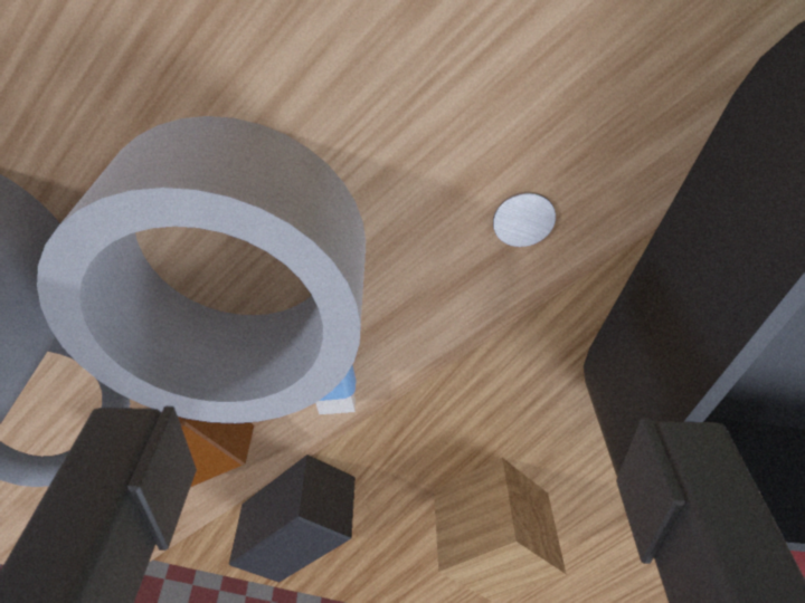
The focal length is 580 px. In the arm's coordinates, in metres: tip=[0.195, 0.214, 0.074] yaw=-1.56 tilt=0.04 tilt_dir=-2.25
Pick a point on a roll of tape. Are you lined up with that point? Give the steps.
Roll of tape: at (186, 334)
Where the gripper would land: (400, 159)
Gap right in the picture ≈ -0.085 m
Gap up in the picture ≈ -0.066 m
Picture right, in the arm's axes = (cos(yaw), sin(yaw)) = (cos(-1.56), sin(-1.56)) = (0.011, -1.000)
Picture up, in the arm's axes = (-sin(yaw), cos(yaw)) = (1.000, 0.011)
Move = gap right * picture right + gap up * picture up = -0.085 * (0.011, -1.000) + (-0.066) * (1.000, 0.011) = (-0.067, 0.084) m
Target = tip + move = (0.195, 0.214) + (-0.067, 0.084) = (0.128, 0.298) m
Length of the move = sqrt((-0.067)^2 + 0.084^2) = 0.107 m
Lined up (within 0.02 m)? 0.107 >= 0.02, so no
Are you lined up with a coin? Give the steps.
Coin: at (523, 219)
Where the gripper would land: (400, 159)
Gap right in the picture ≈ 0.047 m
Gap up in the picture ≈ -0.024 m
Picture right, in the arm's axes = (cos(yaw), sin(yaw)) = (cos(-1.56), sin(-1.56)) = (0.011, -1.000)
Picture up, in the arm's axes = (-sin(yaw), cos(yaw)) = (1.000, 0.011)
Move = gap right * picture right + gap up * picture up = 0.047 * (0.011, -1.000) + (-0.024) * (1.000, 0.011) = (-0.023, -0.047) m
Target = tip + move = (0.195, 0.214) + (-0.023, -0.047) = (0.172, 0.167) m
Length of the move = sqrt((-0.023)^2 + (-0.047)^2) = 0.052 m
Lined up (within 0.02 m)? 0.052 >= 0.02, so no
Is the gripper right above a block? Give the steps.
Block: at (294, 519)
Where the gripper would land: (400, 159)
Gap right in the picture ≈ -0.051 m
Gap up in the picture ≈ -0.175 m
Picture right, in the arm's axes = (cos(yaw), sin(yaw)) = (cos(-1.56), sin(-1.56)) = (0.011, -1.000)
Picture up, in the arm's axes = (-sin(yaw), cos(yaw)) = (1.000, 0.011)
Move = gap right * picture right + gap up * picture up = -0.051 * (0.011, -1.000) + (-0.175) * (1.000, 0.011) = (-0.176, 0.049) m
Target = tip + move = (0.195, 0.214) + (-0.176, 0.049) = (0.019, 0.263) m
Length of the move = sqrt((-0.176)^2 + 0.049^2) = 0.183 m
Lined up (within 0.02 m)? 0.183 >= 0.02, so no
